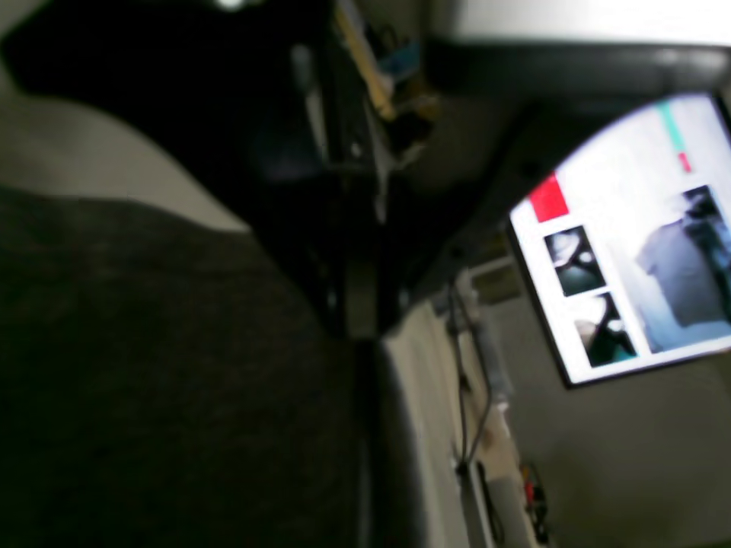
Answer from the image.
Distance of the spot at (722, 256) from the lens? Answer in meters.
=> 0.61 meters.
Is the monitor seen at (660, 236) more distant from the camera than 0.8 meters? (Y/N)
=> N.
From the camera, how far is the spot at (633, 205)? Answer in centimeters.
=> 64 centimeters.
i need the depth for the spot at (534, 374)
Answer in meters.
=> 3.00 meters.
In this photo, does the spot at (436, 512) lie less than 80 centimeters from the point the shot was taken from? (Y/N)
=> Y.
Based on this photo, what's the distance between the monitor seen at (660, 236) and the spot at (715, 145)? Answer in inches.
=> 7 inches.
